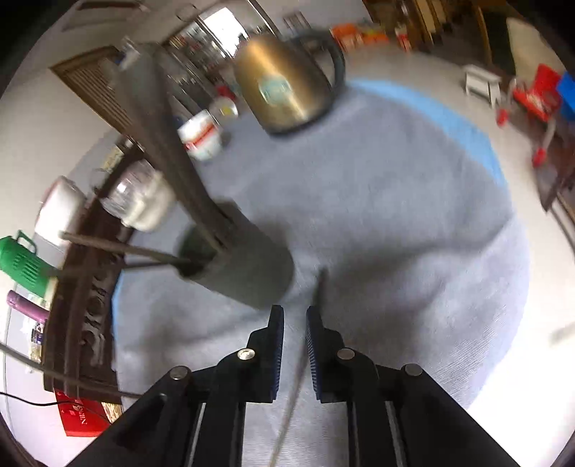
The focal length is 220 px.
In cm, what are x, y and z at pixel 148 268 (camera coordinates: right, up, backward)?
(-32.6, -3.5, -43.0)

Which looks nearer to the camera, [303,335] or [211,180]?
[303,335]

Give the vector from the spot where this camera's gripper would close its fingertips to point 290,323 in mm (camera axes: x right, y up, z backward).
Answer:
(-1, -34, -85)

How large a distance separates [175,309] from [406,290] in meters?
0.33

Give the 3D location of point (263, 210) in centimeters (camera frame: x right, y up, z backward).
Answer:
(-3.9, 6.2, -31.5)

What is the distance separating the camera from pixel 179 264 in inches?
6.76

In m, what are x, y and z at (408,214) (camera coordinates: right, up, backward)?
(0.122, 0.040, -0.205)

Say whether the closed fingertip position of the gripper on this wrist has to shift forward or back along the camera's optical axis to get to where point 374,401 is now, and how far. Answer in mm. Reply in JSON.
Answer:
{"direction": "back", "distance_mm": 76}

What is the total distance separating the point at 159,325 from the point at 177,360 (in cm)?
9.1

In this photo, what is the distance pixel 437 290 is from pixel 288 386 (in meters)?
0.16

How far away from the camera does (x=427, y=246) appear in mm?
177

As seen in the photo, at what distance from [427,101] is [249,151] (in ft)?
1.22

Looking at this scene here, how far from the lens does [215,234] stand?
14.0 cm

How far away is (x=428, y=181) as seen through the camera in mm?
207

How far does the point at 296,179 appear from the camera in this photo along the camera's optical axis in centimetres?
31.4

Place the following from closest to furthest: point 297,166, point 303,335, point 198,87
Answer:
1. point 303,335
2. point 297,166
3. point 198,87

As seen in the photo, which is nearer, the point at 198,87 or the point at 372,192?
the point at 372,192

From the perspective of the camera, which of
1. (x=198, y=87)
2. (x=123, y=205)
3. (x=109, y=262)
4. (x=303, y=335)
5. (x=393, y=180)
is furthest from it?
(x=198, y=87)

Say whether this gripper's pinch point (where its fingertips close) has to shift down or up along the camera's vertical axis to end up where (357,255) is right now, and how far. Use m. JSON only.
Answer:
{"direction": "up", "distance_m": 0.034}

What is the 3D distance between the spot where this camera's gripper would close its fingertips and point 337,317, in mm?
80

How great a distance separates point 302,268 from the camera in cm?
23.8

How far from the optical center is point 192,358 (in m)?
0.25

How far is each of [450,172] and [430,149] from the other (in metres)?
0.05

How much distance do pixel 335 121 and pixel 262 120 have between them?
5.62 inches

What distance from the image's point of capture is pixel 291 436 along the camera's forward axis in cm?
15.6

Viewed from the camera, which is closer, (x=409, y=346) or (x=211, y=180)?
(x=409, y=346)

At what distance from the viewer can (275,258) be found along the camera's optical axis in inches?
8.18
